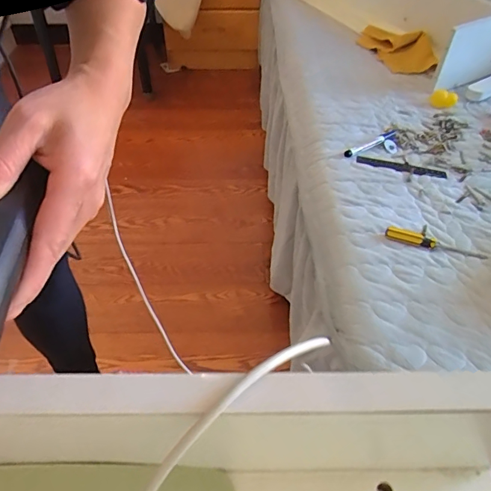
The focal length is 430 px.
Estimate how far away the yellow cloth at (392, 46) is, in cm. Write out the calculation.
Opposite edges: (357, 43), (434, 52)
Actual size across the line of sight ≈ 19.6 cm
Size in the image = √((434 − 357)² + (52 − 43)²) = 78 px
Distance from the camera = focal length × actual size / size in the image = 430 × 19.6 / 78 = 108.1 cm
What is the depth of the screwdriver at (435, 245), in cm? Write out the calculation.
Opposite edges: (384, 234), (487, 256)
Actual size across the line of sight ≈ 14.8 cm
Size in the image = √((487 − 384)² + (256 − 234)²) = 105 px
Distance from the camera = focal length × actual size / size in the image = 430 × 14.8 / 105 = 60.6 cm
